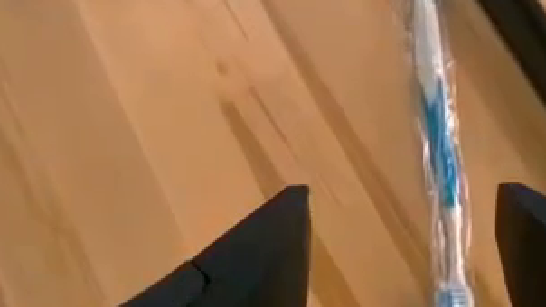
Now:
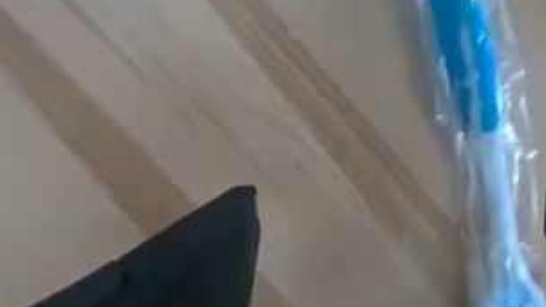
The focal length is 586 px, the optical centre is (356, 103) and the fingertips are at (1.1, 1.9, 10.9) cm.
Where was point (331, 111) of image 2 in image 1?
[377, 185]
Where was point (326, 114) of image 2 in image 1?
[374, 187]
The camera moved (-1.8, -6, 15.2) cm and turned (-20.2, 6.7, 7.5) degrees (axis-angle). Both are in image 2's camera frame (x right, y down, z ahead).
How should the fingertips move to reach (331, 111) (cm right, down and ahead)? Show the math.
In image 1: (377, 185)
Lens distortion: small
Corrected for the turn = (377, 185) rotated by (20.2, -6.7, -7.5) degrees = (305, -23)
Disparity in y = -23 − 111 = -134 px
Pixels from centre = -23 − 103 = -126 px
Depth = (focal length × move down − pixels from centre × move ahead) / disparity = (586 × (-6) − (-126) × 15.2) / (-134) = (-3516 − (-1915.2)) / (-134) = -1600.8 / (-134) = 11.9 cm
Right of the camera = (x − centre x) × depth / focal length = (331 − 356) × 11.9 / 586 = -0.5 cm
Down from the camera = (y − centre y) × depth / focal length = (111 − 103) × 11.9 / 586 = 0.2 cm
Offset = (right, down, depth) − fingertips = (-0.5, 0.2, 11.9) − (1.1, 1.9, 10.9) = (-1.6, -1.7, 1.0) cm
Between the fingers? no
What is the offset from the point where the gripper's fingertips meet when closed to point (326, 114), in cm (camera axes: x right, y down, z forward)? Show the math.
In image 1: (374, 187)
Lens distortion: small
Corrected for the turn = (374, 187) rotated by (20.2, -6.7, -7.5) degrees = (302, -20)
Disparity in y = -20 − 114 = -134 px
Pixels from centre = -20 − 103 = -123 px
Depth = (focal length × move down − pixels from centre × move ahead) / disparity = (586 × (-6) − (-123) × 15.2) / (-134) = (-3516 − (-1869.6)) / (-134) = -1646.4 / (-134) = 12.3 cm
Right of the camera = (x − centre x) × depth / focal length = (326 − 356) × 12.3 / 586 = -0.6 cm
Down from the camera = (y − centre y) × depth / focal length = (114 − 103) × 12.3 / 586 = 0.2 cm
Offset = (right, down, depth) − fingertips = (-0.6, 0.2, 12.3) − (1.1, 1.9, 10.9) = (-1.7, -1.7, 1.4) cm
Between the fingers? no
